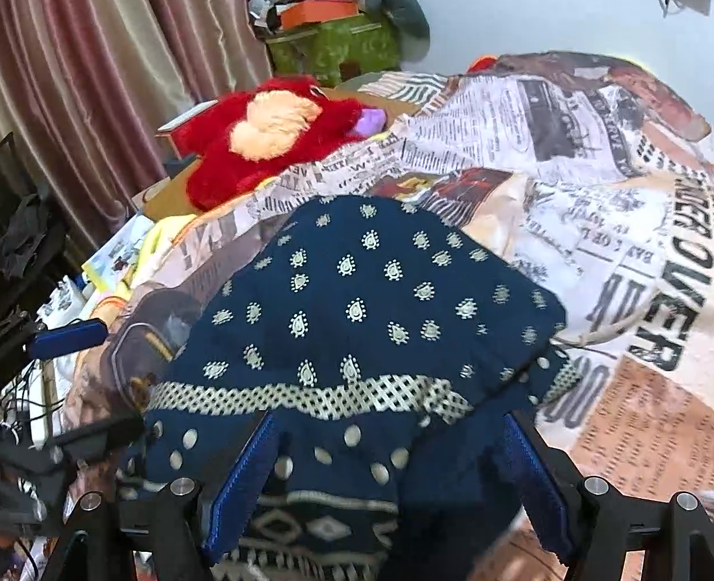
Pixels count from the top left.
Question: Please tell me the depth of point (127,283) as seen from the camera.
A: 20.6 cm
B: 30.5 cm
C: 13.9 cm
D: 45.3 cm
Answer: B: 30.5 cm

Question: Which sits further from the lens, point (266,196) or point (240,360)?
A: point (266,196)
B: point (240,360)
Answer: A: point (266,196)

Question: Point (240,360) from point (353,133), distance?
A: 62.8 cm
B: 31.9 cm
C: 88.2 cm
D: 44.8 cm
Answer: D: 44.8 cm

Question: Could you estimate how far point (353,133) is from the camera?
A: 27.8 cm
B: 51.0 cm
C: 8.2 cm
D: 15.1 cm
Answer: B: 51.0 cm

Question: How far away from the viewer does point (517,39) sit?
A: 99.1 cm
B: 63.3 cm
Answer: A: 99.1 cm

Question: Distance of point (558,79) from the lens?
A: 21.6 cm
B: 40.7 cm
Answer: B: 40.7 cm

